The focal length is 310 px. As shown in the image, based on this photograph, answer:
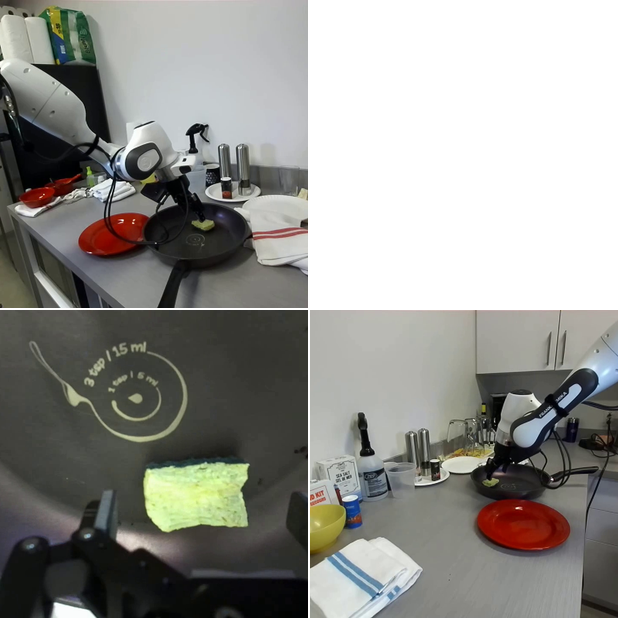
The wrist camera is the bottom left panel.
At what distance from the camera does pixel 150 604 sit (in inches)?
3.23

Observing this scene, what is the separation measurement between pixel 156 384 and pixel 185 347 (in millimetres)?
25

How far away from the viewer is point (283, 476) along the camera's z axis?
20.3 cm

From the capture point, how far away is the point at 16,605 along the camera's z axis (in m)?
0.081

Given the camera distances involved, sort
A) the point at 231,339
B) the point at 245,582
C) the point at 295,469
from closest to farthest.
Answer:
1. the point at 245,582
2. the point at 231,339
3. the point at 295,469

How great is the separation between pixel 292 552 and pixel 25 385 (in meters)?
0.193

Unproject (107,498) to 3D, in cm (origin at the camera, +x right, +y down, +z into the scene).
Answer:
(-2.1, 1.6, 14.2)

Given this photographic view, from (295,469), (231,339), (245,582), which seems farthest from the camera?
(295,469)

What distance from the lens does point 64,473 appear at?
0.725 ft

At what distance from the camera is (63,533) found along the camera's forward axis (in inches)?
9.45

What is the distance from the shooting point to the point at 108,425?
19.3cm

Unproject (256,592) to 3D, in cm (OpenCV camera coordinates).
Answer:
(2.9, 3.7, 9.1)

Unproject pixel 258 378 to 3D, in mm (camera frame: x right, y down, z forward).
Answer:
(55, -45, 168)

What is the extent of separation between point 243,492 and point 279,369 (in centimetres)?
8.3

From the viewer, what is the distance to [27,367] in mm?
174

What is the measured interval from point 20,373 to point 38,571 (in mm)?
125

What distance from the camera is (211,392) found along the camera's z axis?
0.572ft

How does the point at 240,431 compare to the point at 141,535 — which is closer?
the point at 240,431

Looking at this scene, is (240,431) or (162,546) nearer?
(240,431)

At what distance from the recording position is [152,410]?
0.604ft

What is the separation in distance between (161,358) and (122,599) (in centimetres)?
12.0

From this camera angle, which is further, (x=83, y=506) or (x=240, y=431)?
(x=83, y=506)

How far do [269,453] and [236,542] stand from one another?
70 mm
